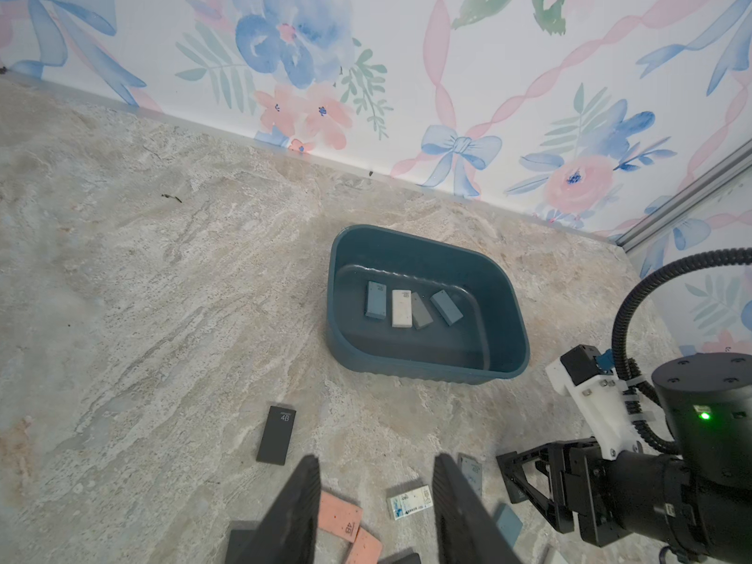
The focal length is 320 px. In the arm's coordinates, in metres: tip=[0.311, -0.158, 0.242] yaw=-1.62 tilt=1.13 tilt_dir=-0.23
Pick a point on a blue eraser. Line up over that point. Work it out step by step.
Blue eraser: at (512, 525)
Spot straight below the gripper: (286, 508)
Error right in the image ≈ 0.224 m
Error up in the image ≈ -0.012 m
Image right, in the arm's axes = (cos(yaw), sin(yaw)) = (cos(-1.62), sin(-1.62)) = (-0.049, -0.999)
Image up, in the arm's axes = (-sin(yaw), cos(yaw)) = (0.999, -0.049)
Move = error right × image right + error up × image up = 0.224 × (-0.049, -0.999) + (-0.012) × (0.999, -0.049) = (-0.023, -0.223) m
Target = tip + move = (0.311, -0.158) + (-0.023, -0.223) = (0.288, -0.381) m
Length of the move = √((-0.023)² + (-0.223)²) = 0.224 m
Lined up before the move (within 0.02 m)? 0.224 ≥ 0.02, so no
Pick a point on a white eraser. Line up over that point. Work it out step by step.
White eraser: at (402, 310)
Spot straight below the gripper: (286, 508)
Error right in the image ≈ 0.108 m
Error up in the image ≈ 0.195 m
Image right, in the arm's axes = (cos(yaw), sin(yaw)) = (cos(-1.62), sin(-1.62)) = (-0.049, -0.999)
Image up, in the arm's axes = (-sin(yaw), cos(yaw)) = (0.999, -0.049)
Move = error right × image right + error up × image up = 0.108 × (-0.049, -0.999) + 0.195 × (0.999, -0.049) = (0.190, -0.117) m
Target = tip + move = (0.311, -0.158) + (0.190, -0.117) = (0.501, -0.275) m
Length of the move = √(0.190² + (-0.117)²) = 0.223 m
Lined up before the move (within 0.02 m)? 0.223 ≥ 0.02, so no
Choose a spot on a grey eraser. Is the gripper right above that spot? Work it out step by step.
Grey eraser: at (377, 290)
Spot straight below the gripper: (286, 508)
Error right in the image ≈ 0.075 m
Error up in the image ≈ 0.217 m
Image right, in the arm's axes = (cos(yaw), sin(yaw)) = (cos(-1.62), sin(-1.62)) = (-0.049, -0.999)
Image up, in the arm's axes = (-sin(yaw), cos(yaw)) = (0.999, -0.049)
Move = error right × image right + error up × image up = 0.075 × (-0.049, -0.999) + 0.217 × (0.999, -0.049) = (0.213, -0.086) m
Target = tip + move = (0.311, -0.158) + (0.213, -0.086) = (0.524, -0.244) m
Length of the move = √(0.213² + (-0.086)²) = 0.230 m
Lined up (within 0.02 m)? 0.230 ≥ 0.02, so no
